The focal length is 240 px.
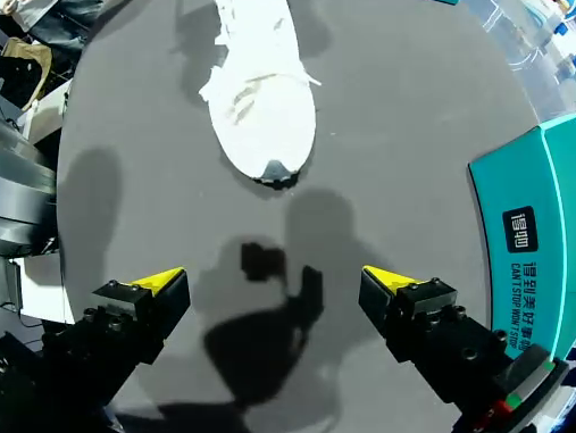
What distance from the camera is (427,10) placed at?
30.7cm

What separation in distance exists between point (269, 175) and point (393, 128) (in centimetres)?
17.5

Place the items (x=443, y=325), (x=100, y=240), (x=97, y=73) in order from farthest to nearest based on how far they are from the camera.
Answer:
(x=97, y=73) → (x=100, y=240) → (x=443, y=325)

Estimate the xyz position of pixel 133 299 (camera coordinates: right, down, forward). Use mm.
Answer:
(-49, 29, 63)

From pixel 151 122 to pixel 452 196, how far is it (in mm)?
411

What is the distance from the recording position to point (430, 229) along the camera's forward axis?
10.28 inches

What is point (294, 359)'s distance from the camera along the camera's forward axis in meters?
0.24

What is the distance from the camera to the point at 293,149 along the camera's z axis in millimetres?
216

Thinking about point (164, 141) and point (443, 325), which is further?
point (164, 141)

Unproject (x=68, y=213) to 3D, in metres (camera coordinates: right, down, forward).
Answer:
(-0.317, 0.009, 0.243)

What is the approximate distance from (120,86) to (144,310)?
0.37 metres

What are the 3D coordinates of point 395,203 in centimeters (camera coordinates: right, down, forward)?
(12.7, -1.2, 26.3)

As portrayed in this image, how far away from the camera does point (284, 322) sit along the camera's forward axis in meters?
0.24

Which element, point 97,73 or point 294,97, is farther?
point 97,73

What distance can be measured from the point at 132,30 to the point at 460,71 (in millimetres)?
622

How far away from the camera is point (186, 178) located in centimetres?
25.7

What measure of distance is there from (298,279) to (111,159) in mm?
283

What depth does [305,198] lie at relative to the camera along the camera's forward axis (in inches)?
10.22

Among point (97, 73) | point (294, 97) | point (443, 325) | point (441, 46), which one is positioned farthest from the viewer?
point (441, 46)

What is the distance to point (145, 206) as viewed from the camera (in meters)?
0.25

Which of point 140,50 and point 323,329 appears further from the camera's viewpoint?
point 140,50

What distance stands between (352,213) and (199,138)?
0.20 metres

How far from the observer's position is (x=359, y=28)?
11.40 inches
